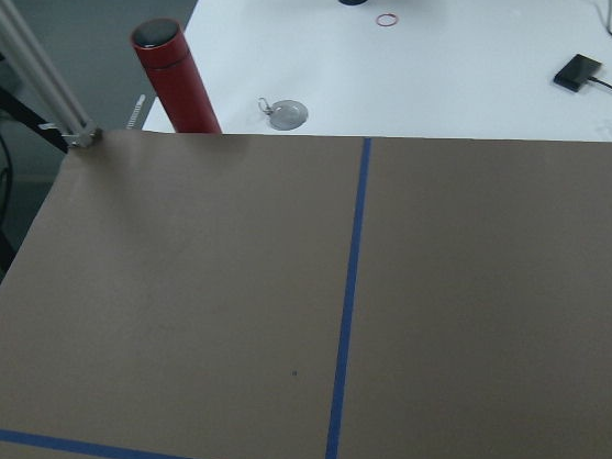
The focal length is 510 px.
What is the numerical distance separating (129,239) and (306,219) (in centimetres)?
20.5

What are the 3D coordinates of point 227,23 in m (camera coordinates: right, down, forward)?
(-0.153, -0.406, 1.007)

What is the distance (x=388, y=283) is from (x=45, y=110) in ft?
1.547

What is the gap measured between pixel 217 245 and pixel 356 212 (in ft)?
0.525

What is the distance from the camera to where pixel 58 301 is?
55.6cm

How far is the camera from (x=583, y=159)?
56.7 centimetres

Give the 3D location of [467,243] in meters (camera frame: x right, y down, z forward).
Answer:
(0.168, 0.014, 0.529)

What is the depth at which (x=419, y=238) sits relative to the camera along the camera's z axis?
1.769 feet

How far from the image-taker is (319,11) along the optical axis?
98.9cm

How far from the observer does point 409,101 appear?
820mm

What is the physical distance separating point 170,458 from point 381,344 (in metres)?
0.213

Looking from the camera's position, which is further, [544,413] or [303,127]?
[303,127]

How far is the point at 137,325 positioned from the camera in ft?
1.727

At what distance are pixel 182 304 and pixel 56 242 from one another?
0.189 m

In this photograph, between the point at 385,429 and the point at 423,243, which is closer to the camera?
the point at 385,429

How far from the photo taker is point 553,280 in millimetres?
492

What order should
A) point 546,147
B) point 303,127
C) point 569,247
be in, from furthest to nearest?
point 303,127 > point 546,147 > point 569,247

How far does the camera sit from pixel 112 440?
0.464 m

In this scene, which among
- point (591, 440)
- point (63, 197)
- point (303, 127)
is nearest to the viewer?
point (591, 440)

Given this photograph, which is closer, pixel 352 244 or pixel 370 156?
pixel 352 244

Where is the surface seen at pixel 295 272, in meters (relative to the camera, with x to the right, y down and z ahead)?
(-0.011, 0.046, 0.537)

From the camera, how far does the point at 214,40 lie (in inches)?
38.64

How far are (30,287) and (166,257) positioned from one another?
0.155m
